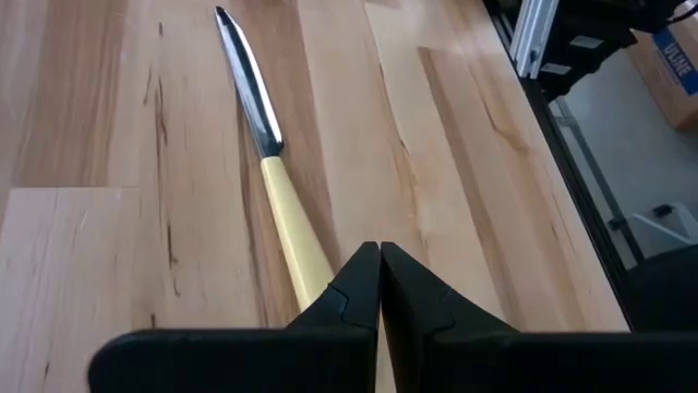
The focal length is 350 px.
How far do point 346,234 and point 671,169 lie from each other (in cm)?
255.1

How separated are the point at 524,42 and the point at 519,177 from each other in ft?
0.42

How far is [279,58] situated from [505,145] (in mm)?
164

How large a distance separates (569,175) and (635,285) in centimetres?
8.5

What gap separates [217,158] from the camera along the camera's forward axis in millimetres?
172

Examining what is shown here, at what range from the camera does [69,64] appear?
166 millimetres

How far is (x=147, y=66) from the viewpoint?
180 mm

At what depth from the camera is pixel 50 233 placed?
0.14m

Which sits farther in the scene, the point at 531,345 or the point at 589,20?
the point at 589,20

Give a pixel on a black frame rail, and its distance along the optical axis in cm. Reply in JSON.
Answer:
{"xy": [575, 180], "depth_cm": 26.3}

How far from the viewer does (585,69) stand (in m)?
0.45

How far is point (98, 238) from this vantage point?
0.459 feet

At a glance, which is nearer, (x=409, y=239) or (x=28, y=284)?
(x=28, y=284)

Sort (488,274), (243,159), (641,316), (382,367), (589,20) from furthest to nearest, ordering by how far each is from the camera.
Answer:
(589,20) > (641,316) > (488,274) > (243,159) > (382,367)

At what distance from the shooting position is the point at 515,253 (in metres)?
0.21

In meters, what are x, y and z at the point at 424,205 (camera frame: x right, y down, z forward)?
(0.042, 0.003, 0.203)

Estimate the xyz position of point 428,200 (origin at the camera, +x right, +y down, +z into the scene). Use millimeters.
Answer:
(44, 0, 206)

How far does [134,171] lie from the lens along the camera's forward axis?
15.6 cm

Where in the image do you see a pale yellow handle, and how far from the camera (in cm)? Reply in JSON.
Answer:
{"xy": [286, 218], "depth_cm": 16.3}
